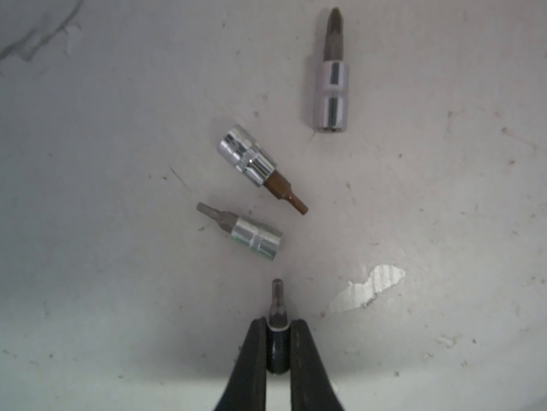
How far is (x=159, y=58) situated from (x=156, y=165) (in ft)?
0.119

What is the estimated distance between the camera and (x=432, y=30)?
7.8 cm

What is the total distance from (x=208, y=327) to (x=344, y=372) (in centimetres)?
6.2

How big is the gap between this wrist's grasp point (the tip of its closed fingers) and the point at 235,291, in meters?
0.025

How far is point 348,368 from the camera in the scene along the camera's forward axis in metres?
0.100

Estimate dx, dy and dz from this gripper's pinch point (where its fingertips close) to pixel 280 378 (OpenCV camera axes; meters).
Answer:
(0.000, 0.022, 0.006)

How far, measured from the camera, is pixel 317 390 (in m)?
0.061

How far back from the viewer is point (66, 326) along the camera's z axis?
10.5 centimetres

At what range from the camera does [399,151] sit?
0.085 metres

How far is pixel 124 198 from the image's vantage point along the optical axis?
3.72 inches

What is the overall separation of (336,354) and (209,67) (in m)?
0.119

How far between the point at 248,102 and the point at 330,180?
0.134 feet

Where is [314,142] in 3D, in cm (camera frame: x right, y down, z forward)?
(1.6, -2.2, 8.6)

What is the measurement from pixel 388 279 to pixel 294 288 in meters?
0.039

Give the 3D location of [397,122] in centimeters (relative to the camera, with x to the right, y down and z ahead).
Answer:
(4.6, -2.9, 8.3)

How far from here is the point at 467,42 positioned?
78mm

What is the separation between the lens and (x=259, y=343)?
80 millimetres

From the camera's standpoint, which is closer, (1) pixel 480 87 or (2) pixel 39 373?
(1) pixel 480 87

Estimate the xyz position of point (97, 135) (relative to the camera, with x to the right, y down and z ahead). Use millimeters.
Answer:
(-68, -25, 91)

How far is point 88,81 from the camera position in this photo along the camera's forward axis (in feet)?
0.291

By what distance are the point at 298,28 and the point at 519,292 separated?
0.129 meters

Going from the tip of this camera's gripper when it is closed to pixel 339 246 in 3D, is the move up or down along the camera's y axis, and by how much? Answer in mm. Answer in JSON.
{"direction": "up", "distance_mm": 34}

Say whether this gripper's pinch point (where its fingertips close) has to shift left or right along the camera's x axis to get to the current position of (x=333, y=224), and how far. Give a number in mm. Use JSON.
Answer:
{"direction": "right", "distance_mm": 20}

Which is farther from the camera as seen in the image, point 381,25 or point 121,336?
point 121,336
